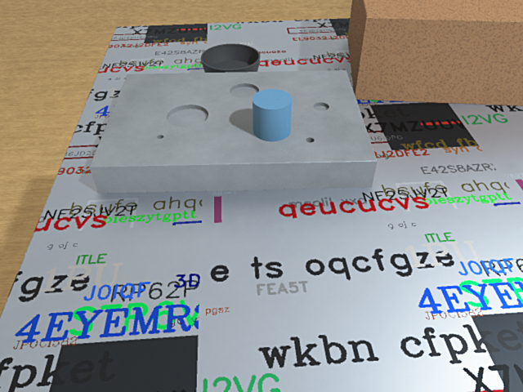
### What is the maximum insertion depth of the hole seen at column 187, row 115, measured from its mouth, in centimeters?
0.4

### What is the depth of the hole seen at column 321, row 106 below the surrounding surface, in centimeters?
0.4

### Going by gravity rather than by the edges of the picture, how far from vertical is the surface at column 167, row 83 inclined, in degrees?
90

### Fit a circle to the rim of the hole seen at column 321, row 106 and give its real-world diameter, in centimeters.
1.4

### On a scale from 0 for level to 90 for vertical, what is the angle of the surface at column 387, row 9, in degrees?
0

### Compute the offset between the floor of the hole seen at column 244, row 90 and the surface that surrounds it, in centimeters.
0.4

